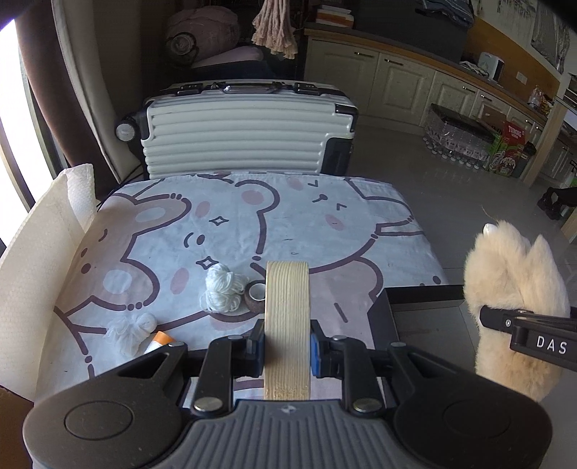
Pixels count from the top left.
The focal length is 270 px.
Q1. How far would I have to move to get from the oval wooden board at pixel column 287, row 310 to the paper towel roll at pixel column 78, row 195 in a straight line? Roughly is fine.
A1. about 54cm

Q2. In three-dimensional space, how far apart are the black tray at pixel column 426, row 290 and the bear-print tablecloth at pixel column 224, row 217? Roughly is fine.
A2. about 37cm

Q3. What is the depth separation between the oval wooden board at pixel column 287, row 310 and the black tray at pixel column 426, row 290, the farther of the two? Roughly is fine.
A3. about 22cm

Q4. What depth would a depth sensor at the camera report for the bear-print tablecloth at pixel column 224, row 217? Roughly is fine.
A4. about 49cm

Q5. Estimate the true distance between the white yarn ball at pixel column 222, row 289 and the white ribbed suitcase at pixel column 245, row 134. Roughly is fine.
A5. about 35cm

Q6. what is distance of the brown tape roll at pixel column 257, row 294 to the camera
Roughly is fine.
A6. about 38cm

